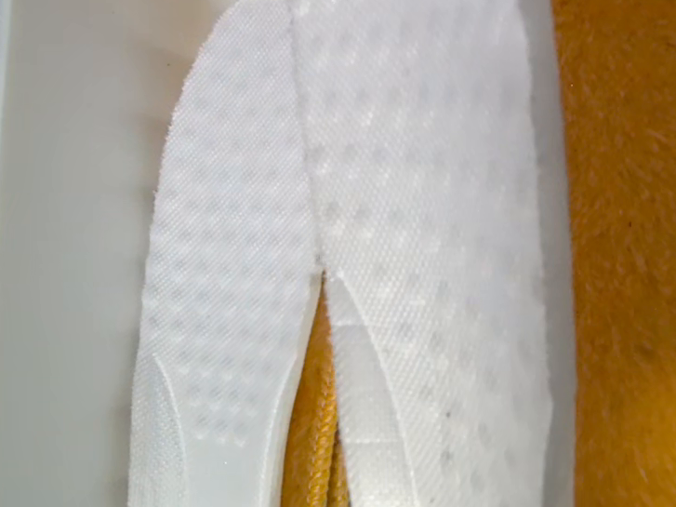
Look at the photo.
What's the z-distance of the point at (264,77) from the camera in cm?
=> about 20.7 cm
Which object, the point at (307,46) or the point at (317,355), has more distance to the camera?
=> the point at (317,355)
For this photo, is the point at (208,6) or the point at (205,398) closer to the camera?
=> the point at (205,398)
